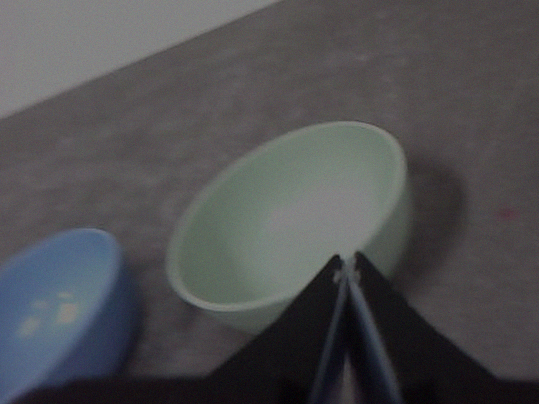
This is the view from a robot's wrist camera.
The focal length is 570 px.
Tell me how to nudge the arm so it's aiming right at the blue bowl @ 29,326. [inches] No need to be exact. left by 8 / down by 7
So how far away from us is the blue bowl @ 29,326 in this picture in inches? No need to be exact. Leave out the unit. 15
